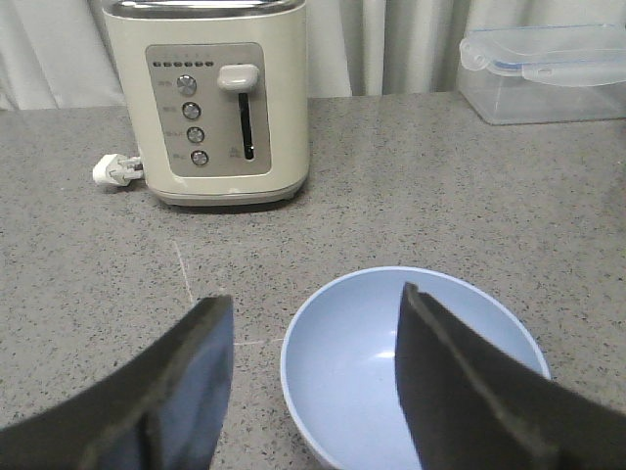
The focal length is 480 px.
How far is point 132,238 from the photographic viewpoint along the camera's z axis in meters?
0.412

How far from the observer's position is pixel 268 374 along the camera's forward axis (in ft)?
0.994

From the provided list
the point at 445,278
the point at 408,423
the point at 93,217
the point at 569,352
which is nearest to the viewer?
the point at 408,423

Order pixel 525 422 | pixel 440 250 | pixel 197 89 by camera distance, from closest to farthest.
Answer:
pixel 525 422
pixel 197 89
pixel 440 250

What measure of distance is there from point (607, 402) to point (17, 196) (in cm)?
51.1

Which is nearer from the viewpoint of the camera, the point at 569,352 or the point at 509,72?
the point at 569,352

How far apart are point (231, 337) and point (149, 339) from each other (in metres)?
0.242

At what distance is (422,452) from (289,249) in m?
0.300

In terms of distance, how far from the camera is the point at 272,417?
280mm

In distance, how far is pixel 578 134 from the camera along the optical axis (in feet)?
1.795

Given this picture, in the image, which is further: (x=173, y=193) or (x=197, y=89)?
(x=173, y=193)

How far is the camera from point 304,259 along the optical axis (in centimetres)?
38.6

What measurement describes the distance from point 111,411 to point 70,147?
1.786 feet

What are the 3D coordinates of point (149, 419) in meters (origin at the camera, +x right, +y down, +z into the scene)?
(-0.024, 0.030, 0.070)

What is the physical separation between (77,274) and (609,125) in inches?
22.76

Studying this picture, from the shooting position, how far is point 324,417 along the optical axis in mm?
262

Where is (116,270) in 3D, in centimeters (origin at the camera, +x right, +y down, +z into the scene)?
(-15.5, 4.5, 38.0)

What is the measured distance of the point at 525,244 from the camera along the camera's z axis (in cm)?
39.8

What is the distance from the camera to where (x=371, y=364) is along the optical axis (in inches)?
11.72

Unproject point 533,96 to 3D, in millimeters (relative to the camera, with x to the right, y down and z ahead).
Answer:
(248, -131, 545)

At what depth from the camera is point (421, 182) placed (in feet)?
1.555

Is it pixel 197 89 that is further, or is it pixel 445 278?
pixel 197 89

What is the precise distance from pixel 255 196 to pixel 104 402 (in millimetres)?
351
